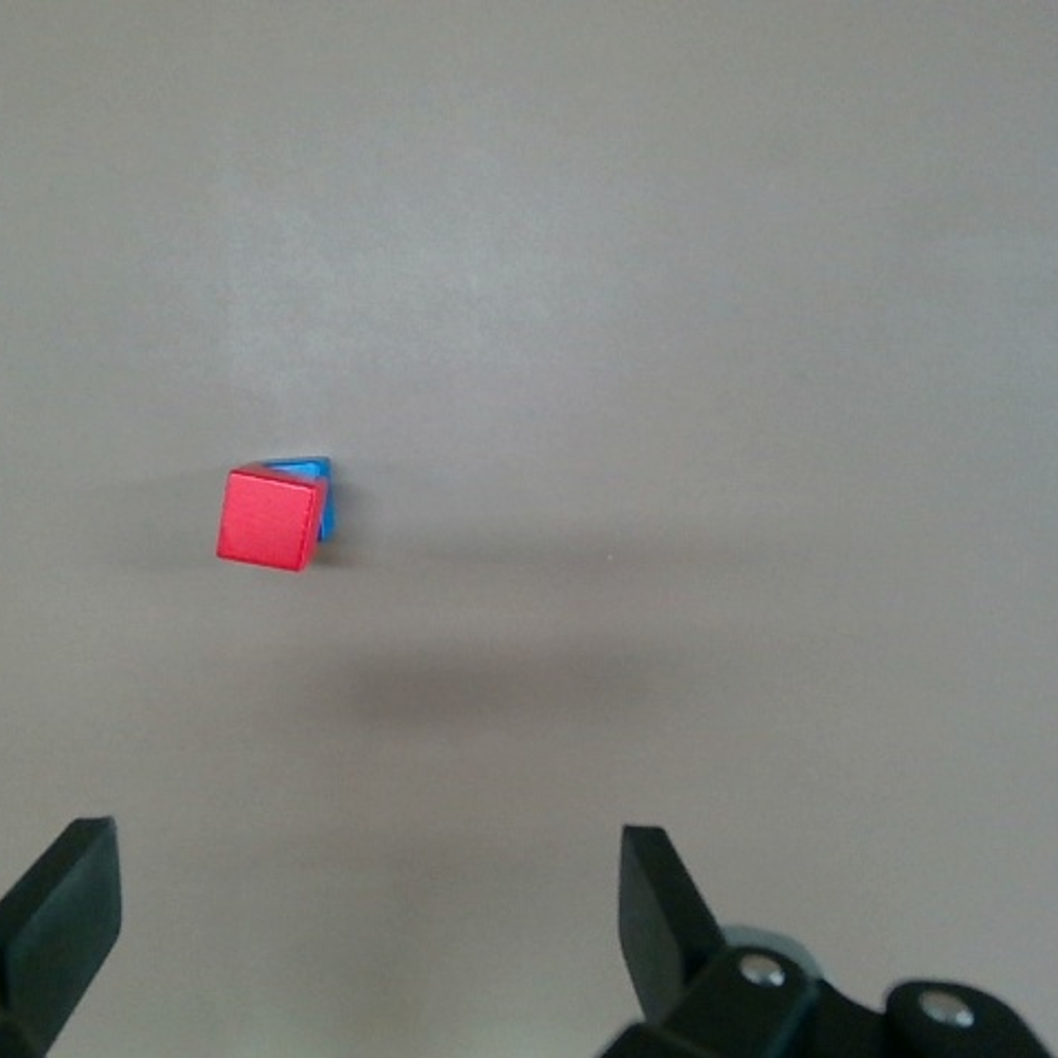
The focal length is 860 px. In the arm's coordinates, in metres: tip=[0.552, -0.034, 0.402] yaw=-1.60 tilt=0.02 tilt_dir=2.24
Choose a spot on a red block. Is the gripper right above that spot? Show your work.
Red block: pixel (270, 519)
Spot straight below the gripper: (419, 544)
Gap right in the image ≈ -0.079 m
Gap up in the image ≈ 0.030 m
Image right, in the arm's axes = (cos(yaw), sin(yaw)) = (cos(-1.60), sin(-1.60)) = (-0.029, -1.000)
Image up, in the arm's axes = (-sin(yaw), cos(yaw)) = (1.000, -0.029)
Move = gap right · image right + gap up · image up = -0.079 · (-0.029, -1.000) + 0.030 · (1.000, -0.029) = (0.032, 0.078) m
New position = tip + move = (0.552, -0.034) + (0.032, 0.078) = (0.584, 0.044) m
Length of the move = √(0.032² + 0.078²) = 0.084 m
Lined up (within 0.02 m)? 0.084 ≥ 0.02, so no
